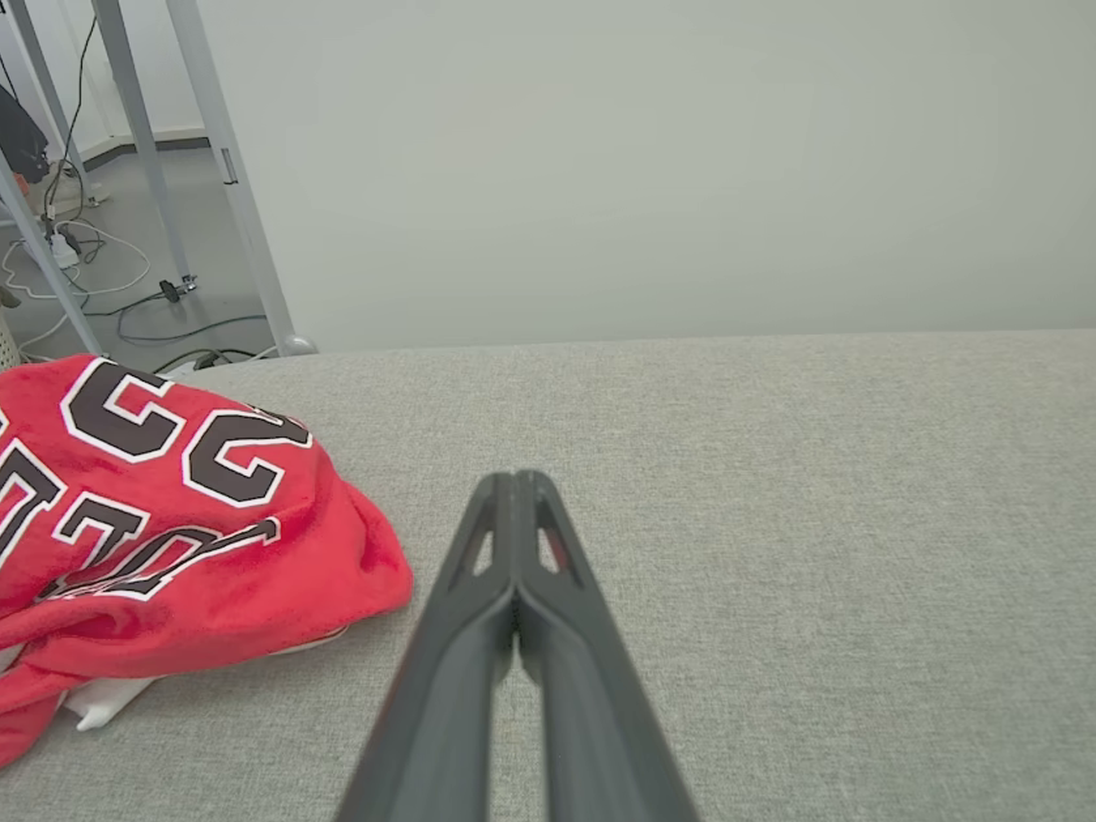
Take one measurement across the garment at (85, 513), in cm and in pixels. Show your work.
Physical span ≈ 12.9 cm
Opposite edges: (24, 367), (154, 676)
Span in the image = √((154 − 24)² + (676 − 367)²) = 335 px
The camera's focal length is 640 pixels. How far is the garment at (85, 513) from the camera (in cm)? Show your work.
Depth = focal length × physical span ÷ span in the image = 640 × 12.9 ÷ 335 = 24.6 cm
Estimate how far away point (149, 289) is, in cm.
160.4
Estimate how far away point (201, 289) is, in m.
1.573
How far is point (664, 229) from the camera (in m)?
0.619
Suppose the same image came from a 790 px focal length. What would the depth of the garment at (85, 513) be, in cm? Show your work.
Depth = focal length × physical span ÷ span in the image = 790 × 12.9 ÷ 335 = 30.4 cm
